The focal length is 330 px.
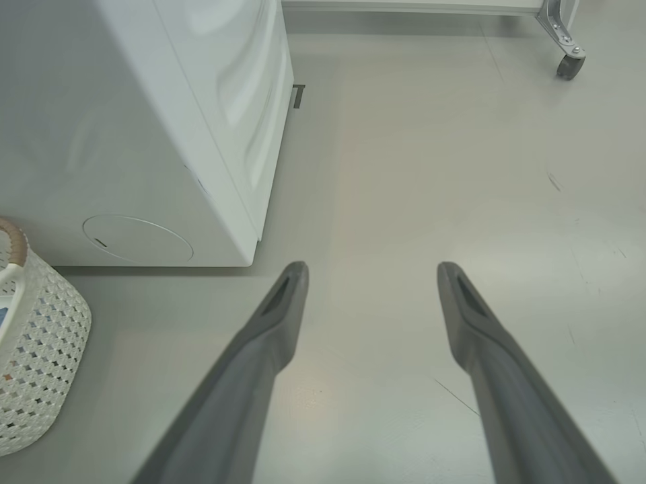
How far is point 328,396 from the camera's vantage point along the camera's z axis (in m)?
0.360

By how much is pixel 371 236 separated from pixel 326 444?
0.263 meters

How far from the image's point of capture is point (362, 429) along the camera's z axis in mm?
338

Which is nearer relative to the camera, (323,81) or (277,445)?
(277,445)

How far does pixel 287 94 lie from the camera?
1.952 ft

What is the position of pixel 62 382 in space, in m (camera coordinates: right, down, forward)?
(-0.278, 0.150, 0.368)

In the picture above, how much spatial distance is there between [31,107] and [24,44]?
2.02 inches

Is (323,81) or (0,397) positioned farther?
(323,81)

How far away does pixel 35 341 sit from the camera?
33.2 cm

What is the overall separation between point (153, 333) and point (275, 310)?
1.299 ft

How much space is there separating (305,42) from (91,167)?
67.3 centimetres

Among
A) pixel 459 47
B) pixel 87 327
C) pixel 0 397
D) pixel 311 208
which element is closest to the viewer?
pixel 0 397

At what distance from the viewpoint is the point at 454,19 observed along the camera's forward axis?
82.6 centimetres

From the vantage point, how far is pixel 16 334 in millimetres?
311

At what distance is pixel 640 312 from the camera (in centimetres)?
37.5

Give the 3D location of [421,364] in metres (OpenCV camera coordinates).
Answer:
(0.113, 0.141, 0.369)

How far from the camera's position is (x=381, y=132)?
23.47 inches
